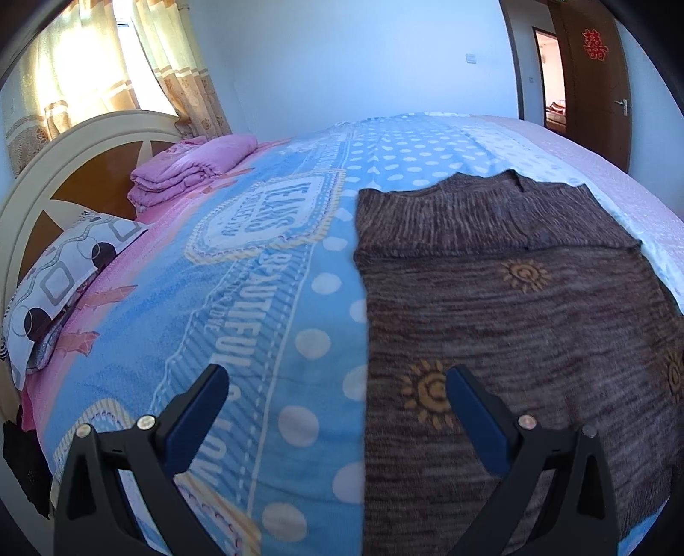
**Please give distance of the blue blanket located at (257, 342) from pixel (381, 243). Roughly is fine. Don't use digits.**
Seventeen centimetres.

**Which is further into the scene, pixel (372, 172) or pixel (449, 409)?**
Pixel (372, 172).

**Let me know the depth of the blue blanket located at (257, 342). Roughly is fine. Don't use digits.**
Twenty-three centimetres.

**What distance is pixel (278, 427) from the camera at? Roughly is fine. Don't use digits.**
Seventeen centimetres.

